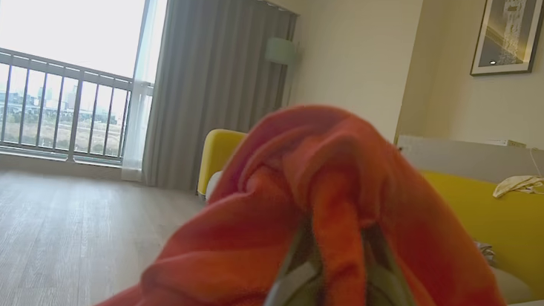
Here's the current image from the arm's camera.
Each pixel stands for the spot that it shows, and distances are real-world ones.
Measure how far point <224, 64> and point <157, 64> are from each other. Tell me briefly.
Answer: The straight-line distance between point <224, 64> and point <157, 64> is 0.58 meters.
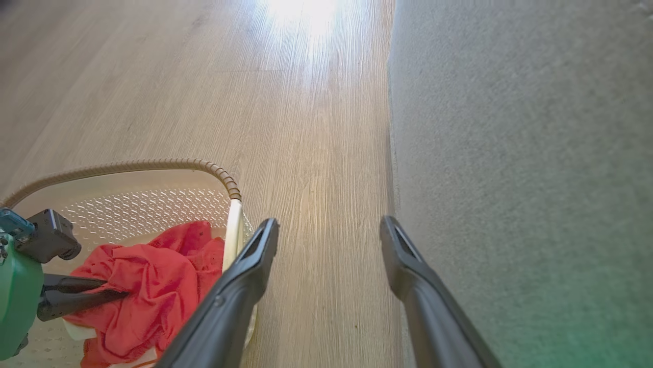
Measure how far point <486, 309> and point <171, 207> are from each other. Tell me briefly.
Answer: The straight-line distance between point <486, 309> and point <171, 207> is 0.34 meters.
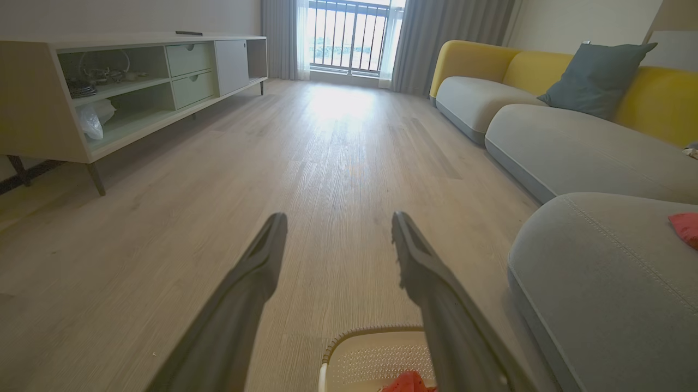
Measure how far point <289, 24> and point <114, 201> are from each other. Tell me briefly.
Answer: The straight-line distance between point <289, 24> and point <114, 201> is 2.87 meters.
